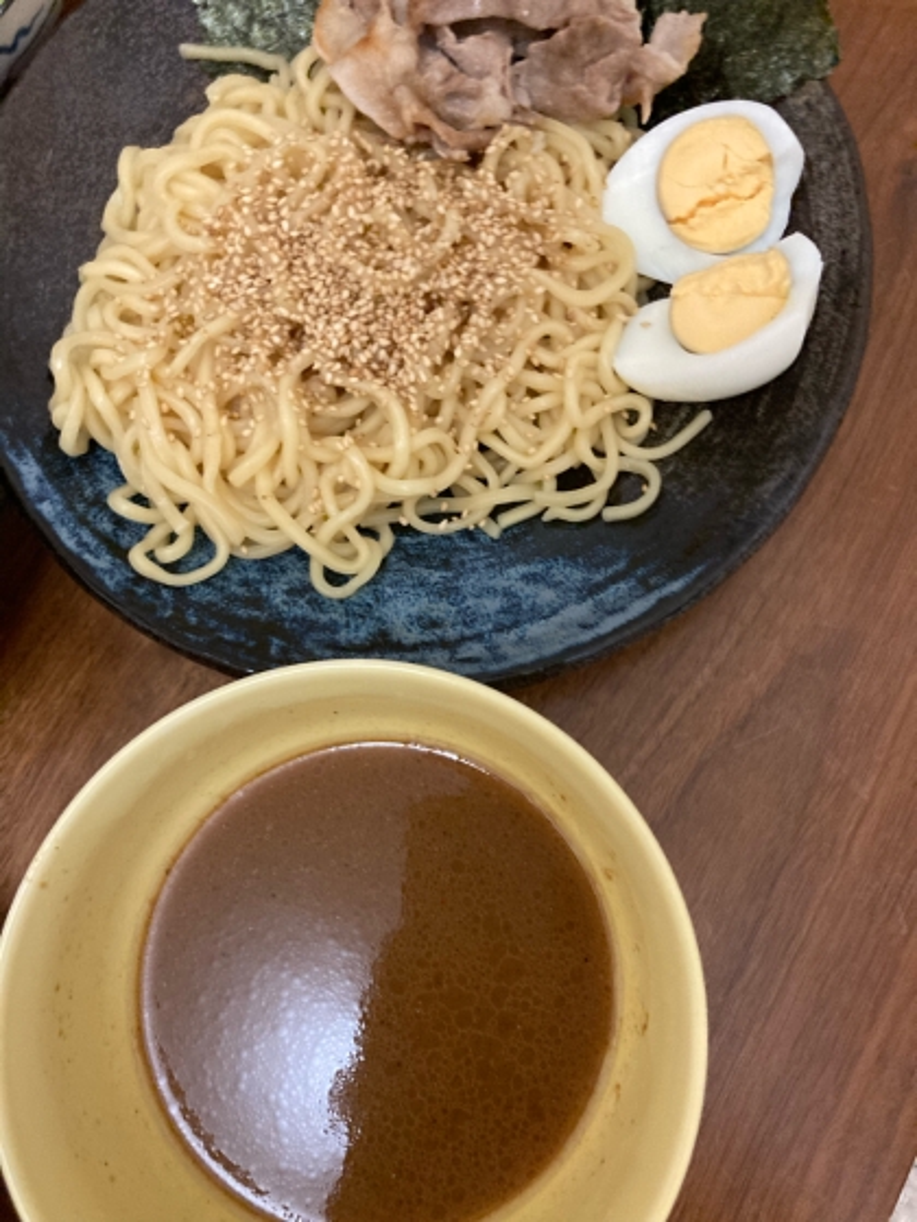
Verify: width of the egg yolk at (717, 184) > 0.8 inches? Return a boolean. true
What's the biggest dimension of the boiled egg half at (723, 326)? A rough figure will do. 2 inches
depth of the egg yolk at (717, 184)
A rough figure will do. 15 inches
